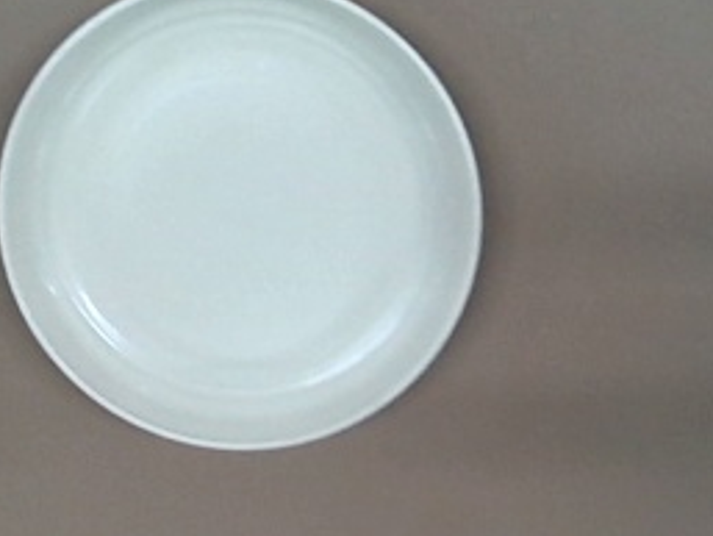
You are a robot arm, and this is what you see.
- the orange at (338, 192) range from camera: Orange not visible
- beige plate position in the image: (237, 212)
